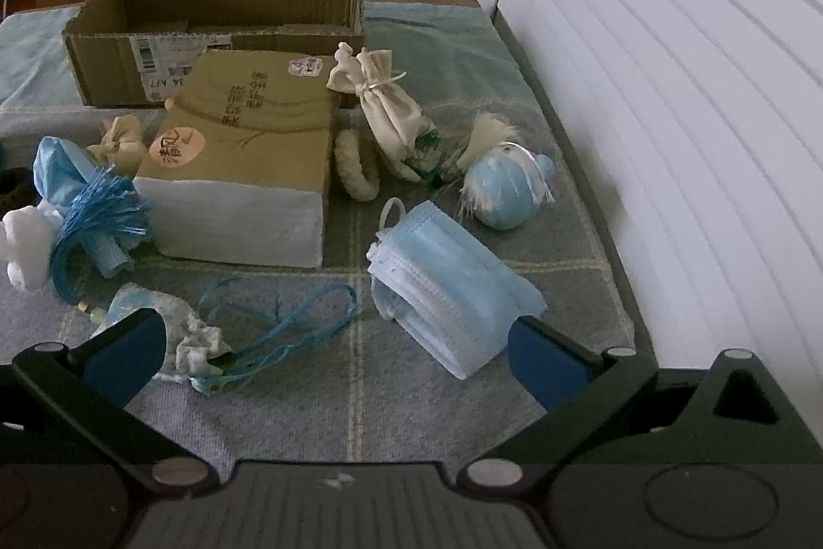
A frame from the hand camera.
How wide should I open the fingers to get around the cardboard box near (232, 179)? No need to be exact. The cardboard box near (232, 179) is approximately 4 inches in width.
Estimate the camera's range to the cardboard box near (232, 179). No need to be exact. In this image, the depth of the cardboard box near (232, 179) is roughly 10 inches.
